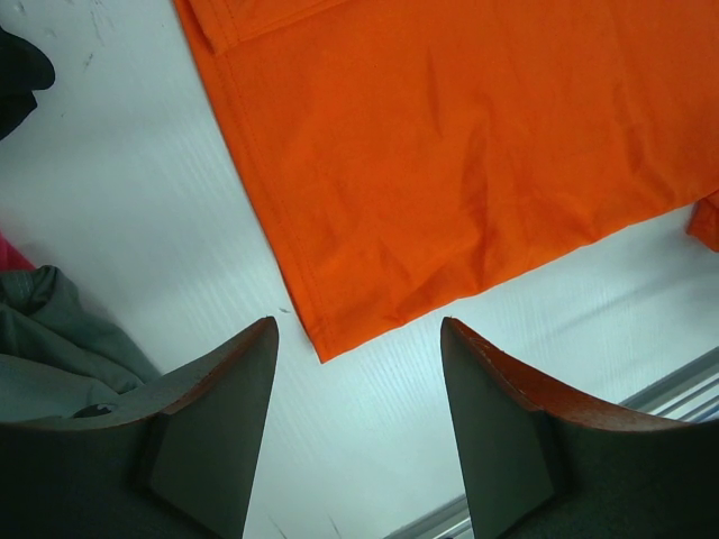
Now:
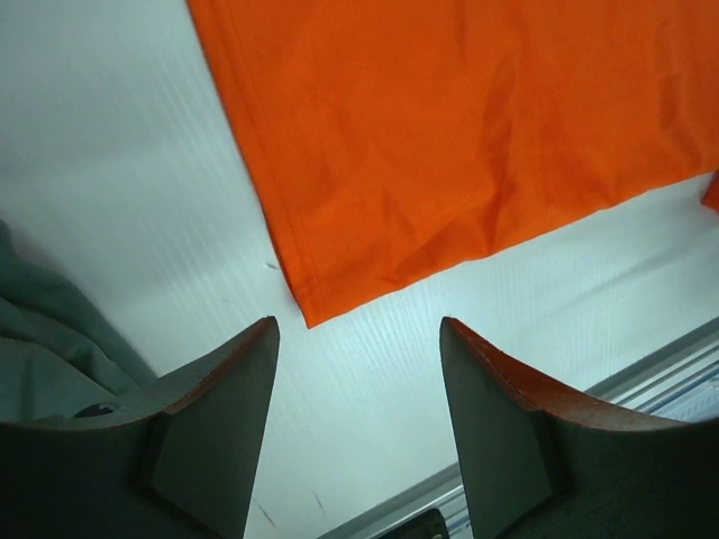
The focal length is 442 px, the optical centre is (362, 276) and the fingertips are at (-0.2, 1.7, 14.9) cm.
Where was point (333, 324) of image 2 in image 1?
[342, 360]
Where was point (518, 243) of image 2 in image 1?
[505, 280]
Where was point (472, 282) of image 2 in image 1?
[468, 315]
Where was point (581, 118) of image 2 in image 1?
[552, 169]
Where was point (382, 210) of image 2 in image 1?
[380, 259]
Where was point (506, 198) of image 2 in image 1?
[489, 242]
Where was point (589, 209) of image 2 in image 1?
[570, 246]
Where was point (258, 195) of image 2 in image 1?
[274, 253]
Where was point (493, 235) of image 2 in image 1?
[482, 274]
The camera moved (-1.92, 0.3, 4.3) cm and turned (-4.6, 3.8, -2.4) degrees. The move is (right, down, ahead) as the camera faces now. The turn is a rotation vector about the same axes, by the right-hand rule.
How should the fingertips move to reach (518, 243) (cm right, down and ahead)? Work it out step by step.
In image 1: (505, 280)
Lens distortion: small
Corrected for the turn = (505, 280) rotated by (4.6, -3.8, 2.4) degrees = (474, 250)
Parallax in x = 474 - 518 = -44 px
Pixels from centre = 474 - 362 = 112 px
Depth = (focal length * move right - pixels from centre * move ahead) / parallax = (442 * (-1.92) - 112 * 4.3) / (-44) = (-848.64 - 481.6) / (-44) = -1330.24 / (-44) = 30.2 cm
Right of the camera = (x - centre x) * depth / focal length = (518 - 362) * 30.2 / 442 = 10.7 cm
Down from the camera = (y - centre y) * depth / focal length = (243 - 276) * 30.2 / 442 = -2.3 cm
Offset = (right, down, depth) - fingertips = (10.7, -2.3, 30.2) - (-0.2, 1.7, 14.9) = (10.9, -4.0, 15.3) cm
Between the fingers? no
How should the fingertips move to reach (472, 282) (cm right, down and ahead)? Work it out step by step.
In image 1: (468, 315)
Lens distortion: small
Corrected for the turn = (468, 315) rotated by (4.6, -3.8, 2.4) degrees = (436, 283)
Parallax in x = 436 - 472 = -36 px
Pixels from centre = 436 - 362 = 74 px
Depth = (focal length * move right - pixels from centre * move ahead) / parallax = (442 * (-1.92) - 74 * 4.3) / (-36) = (-848.64 - 318.2) / (-36) = -1166.84 / (-36) = 32.4 cm
Right of the camera = (x - centre x) * depth / focal length = (472 - 362) * 32.4 / 442 = 8.1 cm
Down from the camera = (y - centre y) * depth / focal length = (282 - 276) * 32.4 / 442 = 0.4 cm
Offset = (right, down, depth) - fingertips = (8.1, 0.4, 32.4) - (-0.2, 1.7, 14.9) = (8.3, -1.3, 17.5) cm
Between the fingers? no
